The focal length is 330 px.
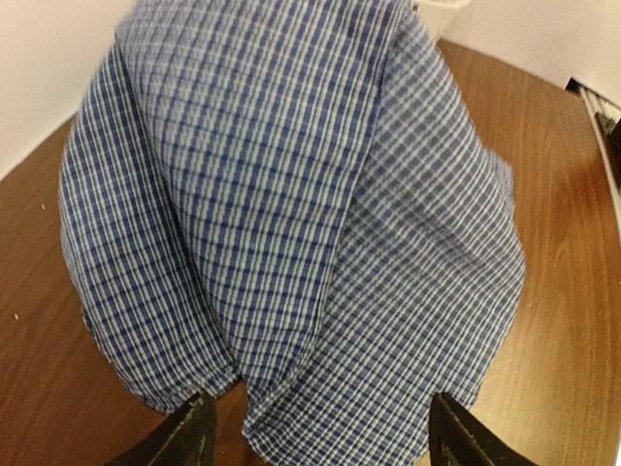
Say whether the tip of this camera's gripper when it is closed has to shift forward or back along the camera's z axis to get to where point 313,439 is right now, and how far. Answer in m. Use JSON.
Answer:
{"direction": "forward", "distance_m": 0.063}

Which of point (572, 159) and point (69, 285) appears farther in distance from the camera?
point (572, 159)

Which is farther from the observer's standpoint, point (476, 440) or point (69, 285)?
point (69, 285)

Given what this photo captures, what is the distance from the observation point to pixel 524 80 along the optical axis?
41.9 cm

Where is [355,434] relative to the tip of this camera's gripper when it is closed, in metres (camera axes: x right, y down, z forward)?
(0.019, 0.052, 0.065)

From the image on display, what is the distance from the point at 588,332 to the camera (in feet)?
0.638

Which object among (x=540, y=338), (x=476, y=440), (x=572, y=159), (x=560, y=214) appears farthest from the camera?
(x=572, y=159)

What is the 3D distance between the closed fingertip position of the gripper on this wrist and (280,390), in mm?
76

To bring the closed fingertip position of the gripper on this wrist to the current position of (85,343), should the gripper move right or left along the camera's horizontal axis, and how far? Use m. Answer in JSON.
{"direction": "left", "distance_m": 0.168}

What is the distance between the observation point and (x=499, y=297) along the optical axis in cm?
19.7

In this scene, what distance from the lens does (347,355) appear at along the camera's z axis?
0.600ft

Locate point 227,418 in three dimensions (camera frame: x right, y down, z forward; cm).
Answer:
(-5.3, 10.2, 16.7)

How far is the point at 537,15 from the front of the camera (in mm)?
406

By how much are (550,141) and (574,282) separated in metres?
0.207

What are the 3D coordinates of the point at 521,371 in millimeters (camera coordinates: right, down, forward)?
(139, 88, 182)

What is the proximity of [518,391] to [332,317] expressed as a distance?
5.42 inches

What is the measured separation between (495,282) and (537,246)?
0.085 meters

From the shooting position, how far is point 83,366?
0.176m

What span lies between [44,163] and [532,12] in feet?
2.643

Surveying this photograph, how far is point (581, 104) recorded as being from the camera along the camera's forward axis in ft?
1.324

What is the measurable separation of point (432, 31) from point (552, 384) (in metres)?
0.432

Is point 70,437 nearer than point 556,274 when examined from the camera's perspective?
Yes

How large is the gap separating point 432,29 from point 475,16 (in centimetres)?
21.8

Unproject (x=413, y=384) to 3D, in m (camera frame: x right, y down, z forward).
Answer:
(0.056, 0.083, 0.174)

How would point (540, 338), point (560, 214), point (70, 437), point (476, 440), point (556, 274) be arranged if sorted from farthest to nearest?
point (560, 214) → point (556, 274) → point (540, 338) → point (70, 437) → point (476, 440)

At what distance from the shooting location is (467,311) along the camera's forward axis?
0.639 feet

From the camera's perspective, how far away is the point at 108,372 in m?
0.176
